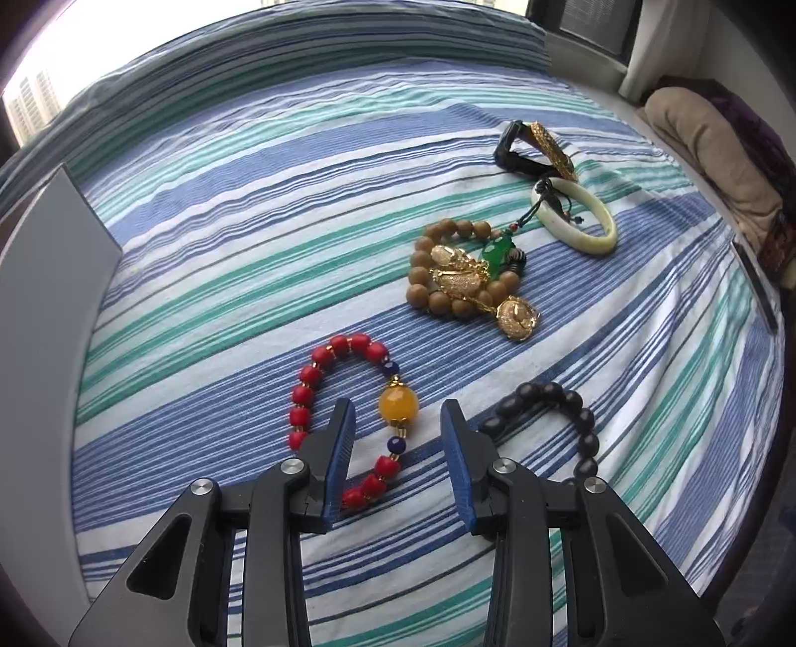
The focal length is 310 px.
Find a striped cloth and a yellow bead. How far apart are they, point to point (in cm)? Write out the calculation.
Striped cloth: pixel (266, 221), depth ~ 18.2 cm
Yellow bead: pixel (399, 403), depth ~ 12.2 cm
Difference across the image ~ 13.3 cm
Depth difference = 18.2 - 12.2 = 6.0 cm
Distance = sqrt(difference across the image**2 + depth difference**2) = sqrt(13.3**2 + 6.0**2) = 14.6 cm
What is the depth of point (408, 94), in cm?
28.5
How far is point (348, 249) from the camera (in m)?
0.173
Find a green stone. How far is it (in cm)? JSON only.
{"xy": [496, 250], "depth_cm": 16.8}
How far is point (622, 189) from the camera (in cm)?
22.6
